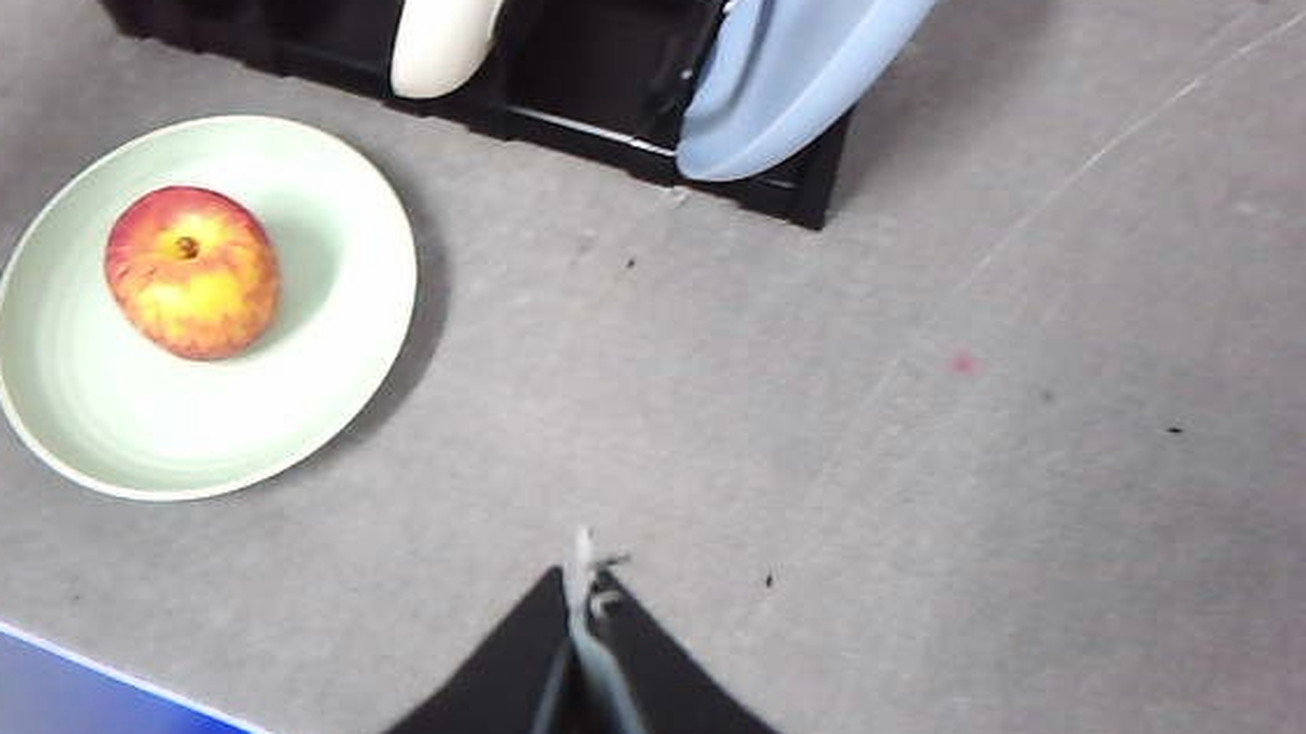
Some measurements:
If a label said the plate @ (131, 419) is shorter than the apple, would the label be inaccurate? Return JSON.
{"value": "yes"}
Would pulling the apple to the right bring it closer to the centre of the photo? Return JSON.
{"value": "yes"}
Panning which way, left or right, would be a mistake if you want the plate @ (131, 419) centred in the shot? Return JSON.
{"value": "right"}
Claim one: the apple is bigger than the plate @ (131, 419). Claim two: the plate @ (131, 419) is bigger than the apple. Which claim is true, claim two or claim one? Return JSON.
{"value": "claim two"}
